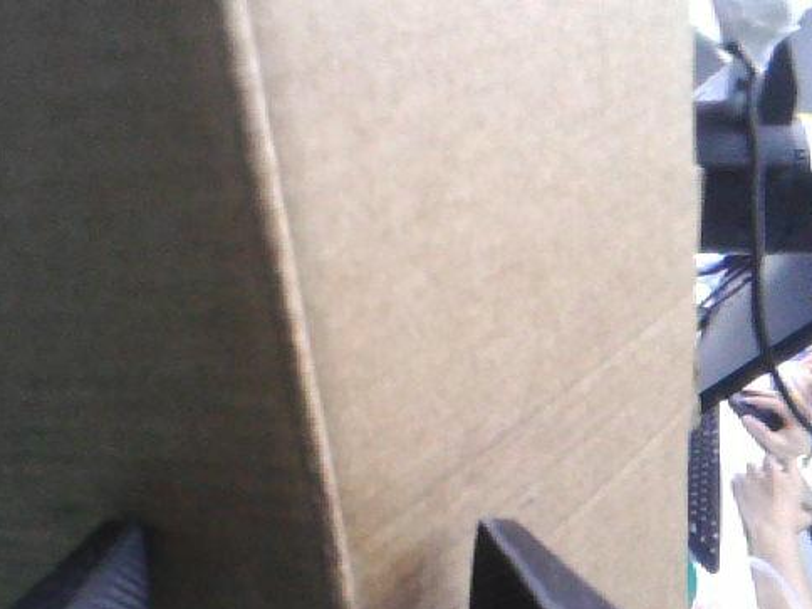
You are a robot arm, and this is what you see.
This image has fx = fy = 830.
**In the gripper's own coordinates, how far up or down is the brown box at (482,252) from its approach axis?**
up: 43 mm

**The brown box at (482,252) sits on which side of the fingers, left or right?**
right

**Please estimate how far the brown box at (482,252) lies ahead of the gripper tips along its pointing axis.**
24 mm

